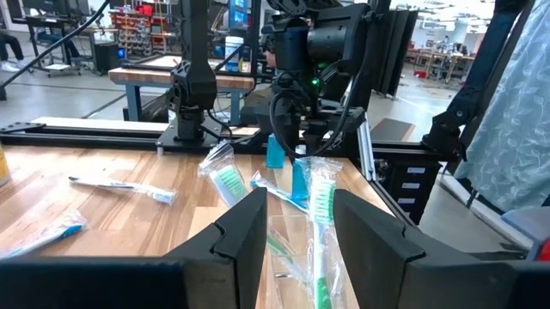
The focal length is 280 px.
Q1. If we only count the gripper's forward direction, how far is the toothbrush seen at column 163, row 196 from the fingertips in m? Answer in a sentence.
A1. Counting only the direction the gripper points, the toothbrush seen at column 163, row 196 is ahead of the jaw tips by 0.277 m.

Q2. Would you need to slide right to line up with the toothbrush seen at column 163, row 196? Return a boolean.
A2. False

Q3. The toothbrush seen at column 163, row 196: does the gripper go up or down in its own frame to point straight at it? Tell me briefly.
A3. It's down.

